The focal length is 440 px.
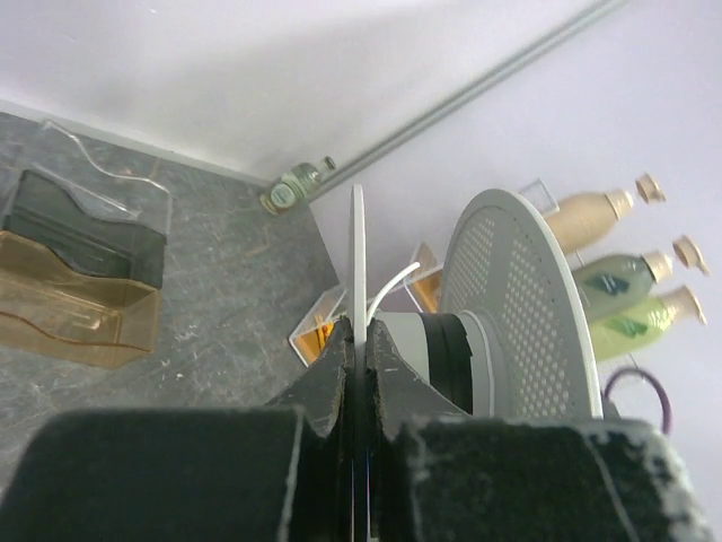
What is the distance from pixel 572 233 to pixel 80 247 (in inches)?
27.17

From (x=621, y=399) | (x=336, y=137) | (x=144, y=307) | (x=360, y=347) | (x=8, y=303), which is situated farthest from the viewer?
(x=336, y=137)

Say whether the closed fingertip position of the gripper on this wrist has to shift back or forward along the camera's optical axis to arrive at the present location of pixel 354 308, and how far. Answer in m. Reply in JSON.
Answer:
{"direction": "back", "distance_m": 0.020}

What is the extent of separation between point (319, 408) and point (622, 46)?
3.270ft

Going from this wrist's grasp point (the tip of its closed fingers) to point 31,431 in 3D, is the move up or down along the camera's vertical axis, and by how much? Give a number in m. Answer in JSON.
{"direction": "down", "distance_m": 0.127}

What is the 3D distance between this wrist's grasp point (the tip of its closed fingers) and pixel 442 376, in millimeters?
46

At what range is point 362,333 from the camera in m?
0.13

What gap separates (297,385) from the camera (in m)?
0.09

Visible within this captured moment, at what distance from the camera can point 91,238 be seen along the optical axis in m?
0.53

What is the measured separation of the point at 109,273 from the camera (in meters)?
0.53

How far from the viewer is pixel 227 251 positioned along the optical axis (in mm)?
743

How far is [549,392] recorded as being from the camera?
0.14m

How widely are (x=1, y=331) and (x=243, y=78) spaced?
466 mm

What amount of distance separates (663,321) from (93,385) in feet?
2.54

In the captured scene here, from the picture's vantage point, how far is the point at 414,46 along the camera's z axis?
2.502 feet

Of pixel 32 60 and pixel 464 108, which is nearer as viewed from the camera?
pixel 32 60

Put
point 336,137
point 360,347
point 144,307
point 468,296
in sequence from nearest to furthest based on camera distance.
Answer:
1. point 360,347
2. point 468,296
3. point 144,307
4. point 336,137

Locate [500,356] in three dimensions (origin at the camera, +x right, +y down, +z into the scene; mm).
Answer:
(53, 34, 177)

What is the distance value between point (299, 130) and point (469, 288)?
0.72 meters

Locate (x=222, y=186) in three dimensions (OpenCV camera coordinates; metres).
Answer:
(-0.268, -0.157, 0.815)

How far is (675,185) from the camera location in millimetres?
782

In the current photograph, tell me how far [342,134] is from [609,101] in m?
0.53

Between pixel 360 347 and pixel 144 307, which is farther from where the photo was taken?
pixel 144 307

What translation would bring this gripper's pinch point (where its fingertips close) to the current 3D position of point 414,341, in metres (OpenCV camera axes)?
(0.022, 0.009, 0.034)

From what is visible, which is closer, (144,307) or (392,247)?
(144,307)

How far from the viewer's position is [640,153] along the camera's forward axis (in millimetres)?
807

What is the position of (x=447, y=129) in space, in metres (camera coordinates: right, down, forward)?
(0.175, -0.316, 0.977)
